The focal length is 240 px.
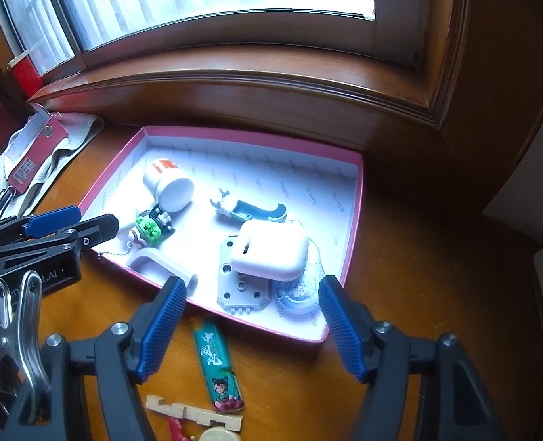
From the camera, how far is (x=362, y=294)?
180mm

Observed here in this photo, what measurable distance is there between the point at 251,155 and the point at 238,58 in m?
0.115

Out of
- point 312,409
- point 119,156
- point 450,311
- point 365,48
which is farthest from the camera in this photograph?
point 119,156

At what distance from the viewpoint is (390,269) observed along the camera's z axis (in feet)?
0.616

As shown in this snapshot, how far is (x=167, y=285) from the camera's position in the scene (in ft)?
0.320

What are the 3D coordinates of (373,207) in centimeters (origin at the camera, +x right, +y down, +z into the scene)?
(9.9, -1.3, 22.1)

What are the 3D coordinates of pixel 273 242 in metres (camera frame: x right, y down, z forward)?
(0.002, 0.015, 0.171)

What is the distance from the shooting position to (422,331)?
6.13 inches

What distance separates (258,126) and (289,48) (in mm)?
106

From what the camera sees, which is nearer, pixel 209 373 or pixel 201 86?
pixel 209 373

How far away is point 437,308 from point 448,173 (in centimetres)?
11.9

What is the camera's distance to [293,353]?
161 mm

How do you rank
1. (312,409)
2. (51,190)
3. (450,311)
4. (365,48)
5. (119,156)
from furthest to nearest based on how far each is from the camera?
1. (51,190)
2. (119,156)
3. (365,48)
4. (450,311)
5. (312,409)

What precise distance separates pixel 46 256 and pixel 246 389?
0.509 ft

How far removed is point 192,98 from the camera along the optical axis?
24.7cm

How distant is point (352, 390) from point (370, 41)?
32.5 cm

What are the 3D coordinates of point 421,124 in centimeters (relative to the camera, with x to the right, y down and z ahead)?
(12.3, -7.6, 15.9)

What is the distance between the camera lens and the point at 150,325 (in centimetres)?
7.3

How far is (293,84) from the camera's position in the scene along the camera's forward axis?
19.0 cm

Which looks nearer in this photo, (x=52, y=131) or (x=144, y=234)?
(x=144, y=234)

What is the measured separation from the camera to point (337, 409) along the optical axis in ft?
0.438

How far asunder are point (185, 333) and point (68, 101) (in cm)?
56.3
